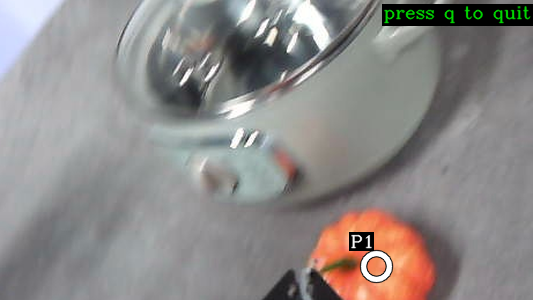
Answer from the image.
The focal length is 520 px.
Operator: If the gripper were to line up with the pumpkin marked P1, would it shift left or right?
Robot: right
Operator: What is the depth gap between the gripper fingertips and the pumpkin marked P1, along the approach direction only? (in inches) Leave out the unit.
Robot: 6.8
